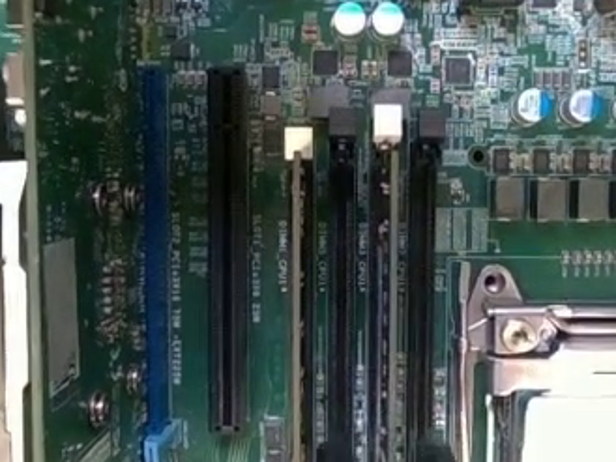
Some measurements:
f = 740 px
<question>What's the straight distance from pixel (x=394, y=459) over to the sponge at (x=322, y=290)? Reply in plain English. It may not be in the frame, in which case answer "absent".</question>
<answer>absent</answer>
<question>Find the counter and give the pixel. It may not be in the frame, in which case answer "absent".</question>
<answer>absent</answer>
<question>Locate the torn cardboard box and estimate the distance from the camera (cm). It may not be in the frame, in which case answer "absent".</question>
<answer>absent</answer>
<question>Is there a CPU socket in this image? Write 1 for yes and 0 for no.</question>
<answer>1</answer>
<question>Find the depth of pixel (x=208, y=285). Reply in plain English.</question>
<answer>I'd say 18.9cm.</answer>
